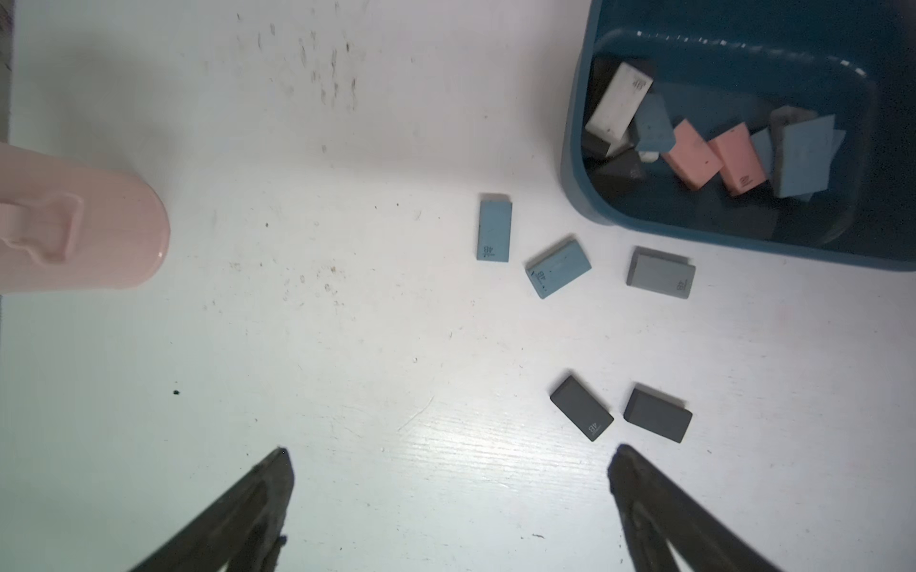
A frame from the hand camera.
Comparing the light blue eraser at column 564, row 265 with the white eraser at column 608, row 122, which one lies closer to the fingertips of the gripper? light blue eraser
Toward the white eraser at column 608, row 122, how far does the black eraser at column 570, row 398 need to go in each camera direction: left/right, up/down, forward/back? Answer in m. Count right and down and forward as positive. [0.014, -0.189, -0.033]
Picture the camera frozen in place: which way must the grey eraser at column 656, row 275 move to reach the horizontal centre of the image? left
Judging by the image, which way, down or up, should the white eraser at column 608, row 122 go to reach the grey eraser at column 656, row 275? down
